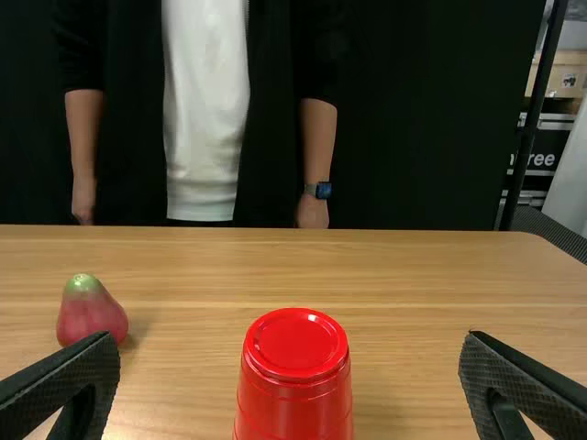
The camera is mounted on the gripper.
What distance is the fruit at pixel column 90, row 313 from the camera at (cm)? 32.7 cm
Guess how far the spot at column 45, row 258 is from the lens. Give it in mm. 528 mm
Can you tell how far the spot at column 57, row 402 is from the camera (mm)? 72 mm
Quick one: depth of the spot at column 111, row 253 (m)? 0.546 m
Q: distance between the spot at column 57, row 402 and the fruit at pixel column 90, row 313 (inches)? 11.5 in
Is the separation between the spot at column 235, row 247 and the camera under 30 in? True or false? True
